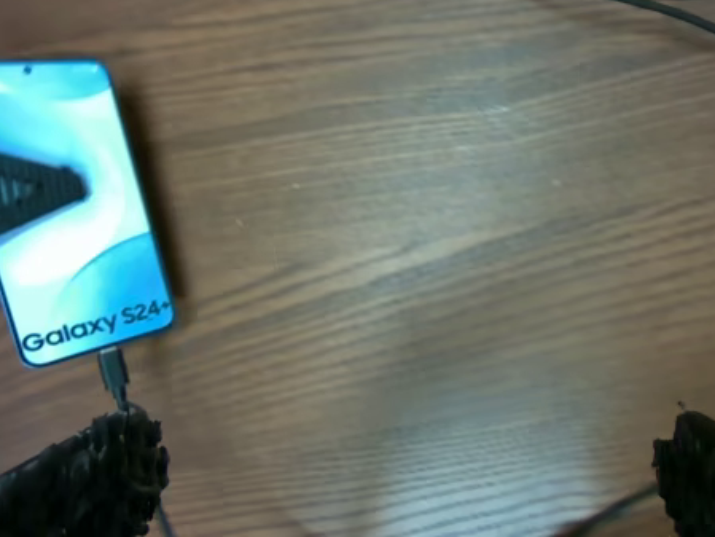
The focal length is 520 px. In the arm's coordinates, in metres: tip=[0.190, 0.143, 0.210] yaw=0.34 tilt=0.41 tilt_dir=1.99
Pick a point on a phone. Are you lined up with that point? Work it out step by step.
Phone: at (32, 109)
Going straight down, the gripper lands at: (437, 299)
Error right in the picture ≈ -0.216 m
Error up in the picture ≈ 0.105 m
Picture right, in the arm's axes = (cos(yaw), sin(yaw)) = (cos(0.34), sin(0.34)) = (0.943, 0.333)
Picture up, in the arm's axes = (-sin(yaw), cos(yaw)) = (-0.333, 0.943)
Move = error right × picture right + error up × picture up = -0.216 × (0.943, 0.333) + 0.105 × (-0.333, 0.943) = (-0.239, 0.027) m
New position = tip + move = (0.190, 0.143) + (-0.239, 0.027) = (-0.049, 0.170) m
Length of the move = √((-0.239)² + 0.027²) = 0.241 m
Lined up (within 0.02 m)? 0.241 ≥ 0.02, so no
